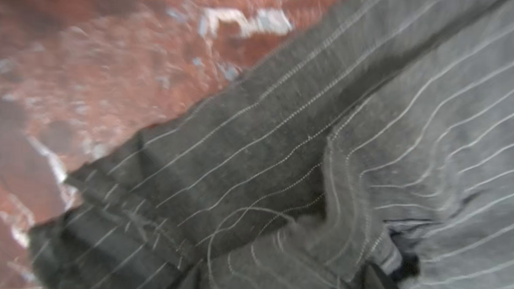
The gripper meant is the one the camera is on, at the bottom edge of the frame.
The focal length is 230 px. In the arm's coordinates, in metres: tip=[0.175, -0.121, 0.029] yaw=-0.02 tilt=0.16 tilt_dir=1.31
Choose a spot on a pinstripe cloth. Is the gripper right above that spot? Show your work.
Pinstripe cloth: at (474, 168)
Where the gripper would land: (278, 233)
Gap right in the image ~ 0.086 m
Gap up in the image ~ 0.039 m
Image right, in the arm's axes = (cos(yaw), sin(yaw)) = (cos(-0.02), sin(-0.02)) = (1.000, -0.020)
Image up, in the arm's axes = (-sin(yaw), cos(yaw)) = (0.020, 1.000)
Move = gap right * image right + gap up * image up = 0.086 * (1.000, -0.020) + 0.039 * (0.020, 1.000) = (0.087, 0.037) m
Goal = tip + move = (0.175, -0.121) + (0.087, 0.037) = (0.262, -0.084) m
Distance to move = sqrt(0.087**2 + 0.037**2) = 0.095 m
Lined up (within 0.02 m)? 0.095 >= 0.02, so no
